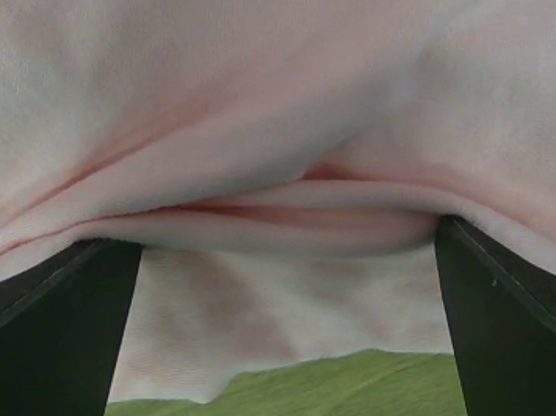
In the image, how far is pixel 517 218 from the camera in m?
0.15

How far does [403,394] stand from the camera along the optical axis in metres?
0.19

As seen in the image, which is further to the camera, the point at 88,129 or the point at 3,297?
the point at 88,129

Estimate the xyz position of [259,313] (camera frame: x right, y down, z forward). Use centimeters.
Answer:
(-0.5, 2.8, 16.8)

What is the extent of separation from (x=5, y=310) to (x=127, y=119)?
0.183ft

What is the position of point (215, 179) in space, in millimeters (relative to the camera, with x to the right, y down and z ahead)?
(-14, -7, 139)

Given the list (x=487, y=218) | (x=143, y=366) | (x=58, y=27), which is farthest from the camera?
(x=143, y=366)

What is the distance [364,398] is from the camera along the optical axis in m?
0.19

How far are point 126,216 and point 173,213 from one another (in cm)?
1.1

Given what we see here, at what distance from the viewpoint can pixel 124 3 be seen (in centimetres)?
12.5

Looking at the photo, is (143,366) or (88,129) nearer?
(88,129)

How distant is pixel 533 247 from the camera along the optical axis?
0.510 ft

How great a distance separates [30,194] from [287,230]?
0.06 meters

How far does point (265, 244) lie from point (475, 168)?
2.15 inches

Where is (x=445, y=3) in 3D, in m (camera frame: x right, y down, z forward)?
(0.036, -0.044, 0.126)

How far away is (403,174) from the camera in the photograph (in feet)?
0.49

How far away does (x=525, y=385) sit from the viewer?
0.09 m

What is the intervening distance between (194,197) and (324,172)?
0.03m

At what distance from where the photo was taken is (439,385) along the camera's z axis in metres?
0.19

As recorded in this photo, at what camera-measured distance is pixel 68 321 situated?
112mm

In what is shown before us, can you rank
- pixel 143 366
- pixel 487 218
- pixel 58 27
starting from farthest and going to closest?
pixel 143 366 > pixel 487 218 > pixel 58 27

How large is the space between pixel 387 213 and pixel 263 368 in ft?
0.20
